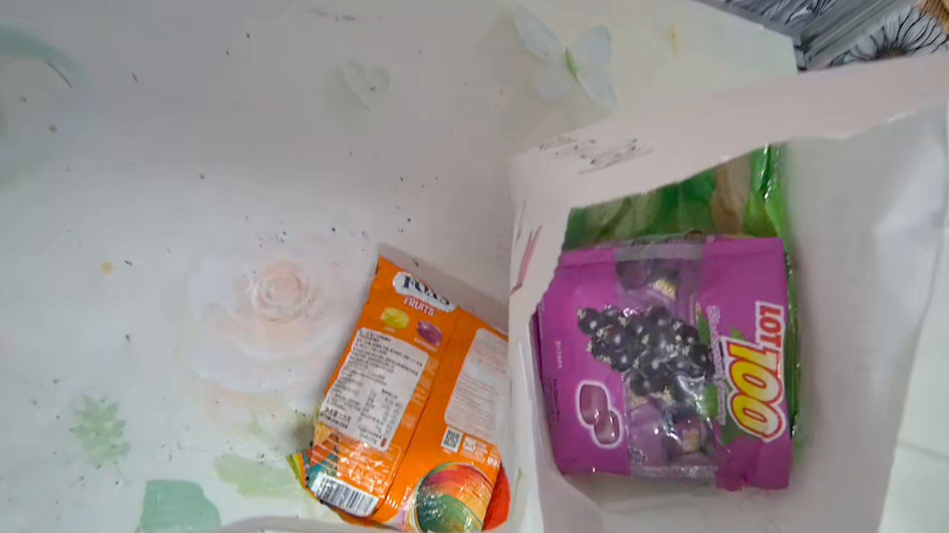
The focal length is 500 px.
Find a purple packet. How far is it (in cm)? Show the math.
Pixel: (663, 320)
Edges: (659, 243), (666, 477)
Size in pixels = √((666 − 659)² + (477 − 243)²) = 234 px
Actual size ≈ 12.6 cm
Distance from the camera = focal length × actual size / size in pixels = 500 × 12.6 / 234 = 26.9 cm
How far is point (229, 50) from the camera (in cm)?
32.8
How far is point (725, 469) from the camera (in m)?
0.274
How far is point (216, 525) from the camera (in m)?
0.278
